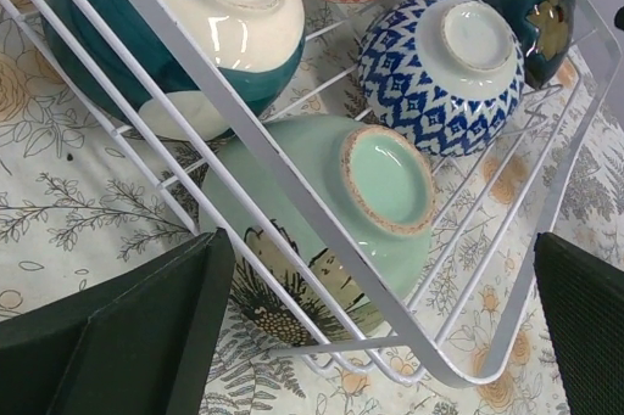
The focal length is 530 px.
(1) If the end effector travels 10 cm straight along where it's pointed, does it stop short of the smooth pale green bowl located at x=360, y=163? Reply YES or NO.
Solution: NO.
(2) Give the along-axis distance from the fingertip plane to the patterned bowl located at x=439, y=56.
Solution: 0.169 m.
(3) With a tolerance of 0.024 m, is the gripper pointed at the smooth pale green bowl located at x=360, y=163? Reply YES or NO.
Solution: NO.
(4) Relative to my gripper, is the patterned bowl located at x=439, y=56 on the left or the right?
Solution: Right.
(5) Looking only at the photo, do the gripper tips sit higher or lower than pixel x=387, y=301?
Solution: Higher.
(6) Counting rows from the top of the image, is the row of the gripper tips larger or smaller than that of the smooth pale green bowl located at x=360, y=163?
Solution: Larger.
